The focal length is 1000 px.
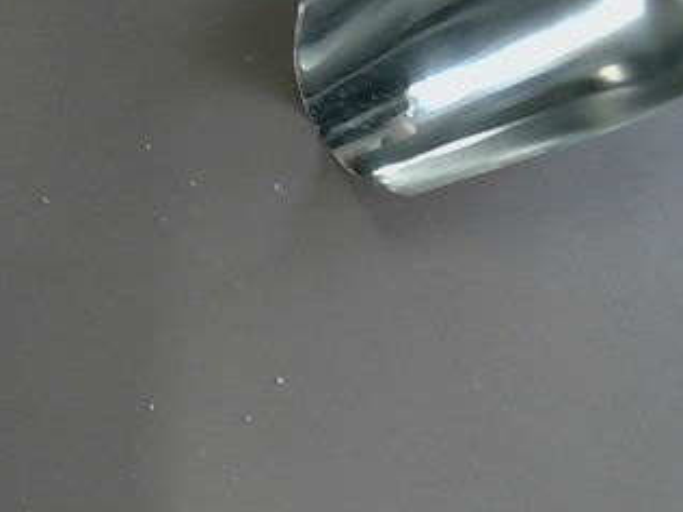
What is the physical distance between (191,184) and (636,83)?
144mm

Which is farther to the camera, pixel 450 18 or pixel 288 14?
pixel 288 14

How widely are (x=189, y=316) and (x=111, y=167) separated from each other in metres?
0.055

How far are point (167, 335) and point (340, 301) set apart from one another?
0.191 ft

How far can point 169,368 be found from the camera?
328 millimetres

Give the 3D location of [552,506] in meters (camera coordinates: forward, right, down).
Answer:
(0.334, 0.070, 0.084)

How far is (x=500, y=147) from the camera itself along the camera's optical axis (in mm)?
313

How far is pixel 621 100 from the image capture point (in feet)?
1.007

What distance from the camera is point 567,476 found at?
1.096 ft

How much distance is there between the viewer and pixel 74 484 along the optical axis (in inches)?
12.85

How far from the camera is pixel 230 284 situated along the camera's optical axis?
32.9 cm

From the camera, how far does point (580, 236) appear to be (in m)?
0.335

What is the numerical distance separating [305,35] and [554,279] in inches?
4.51

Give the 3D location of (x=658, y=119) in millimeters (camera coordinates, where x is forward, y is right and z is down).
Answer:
(335, 105, -45)

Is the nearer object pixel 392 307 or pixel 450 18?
pixel 450 18

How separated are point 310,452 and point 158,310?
0.069m

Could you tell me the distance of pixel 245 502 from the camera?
0.329 metres

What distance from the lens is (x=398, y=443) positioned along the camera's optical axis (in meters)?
0.331

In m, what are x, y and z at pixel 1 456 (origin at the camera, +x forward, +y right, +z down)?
(0.325, -0.112, 0.066)

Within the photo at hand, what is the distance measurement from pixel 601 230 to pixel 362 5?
10.9cm

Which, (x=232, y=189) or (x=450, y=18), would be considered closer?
(x=450, y=18)
